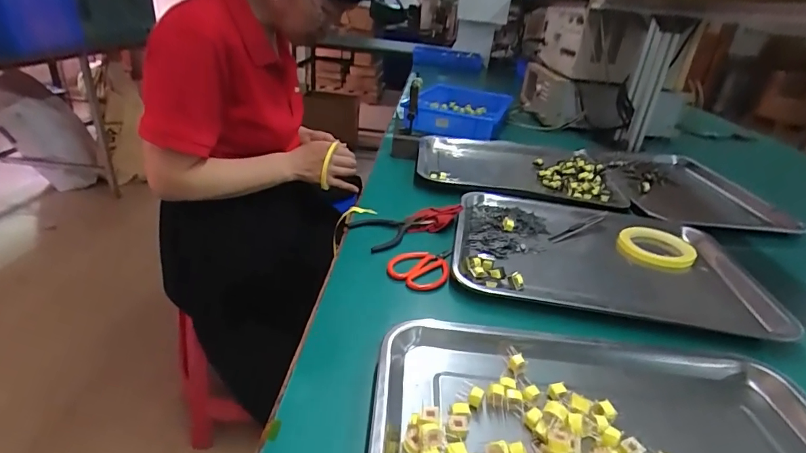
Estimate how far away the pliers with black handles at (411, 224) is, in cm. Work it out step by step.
Edge pixels: (347, 228), (461, 208)
Physical size across the line of sight: about 16.7 cm
Size in pixels = sqrt((461 - 347)^2 + (228 - 208)^2) = 116 px
Focal length: about 450 px
Distance = focal length * physical size / size in pixels = 450 * 16.7 / 116 = 64.8 cm
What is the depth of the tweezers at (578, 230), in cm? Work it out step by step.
Edge pixels: (550, 241), (607, 213)
Physical size across the line of sight: about 10.2 cm
Size in pixels = sqrt((607 - 550)^2 + (241 - 213)^2) = 64 px
Distance = focal length * physical size / size in pixels = 450 * 10.2 / 64 = 71.7 cm
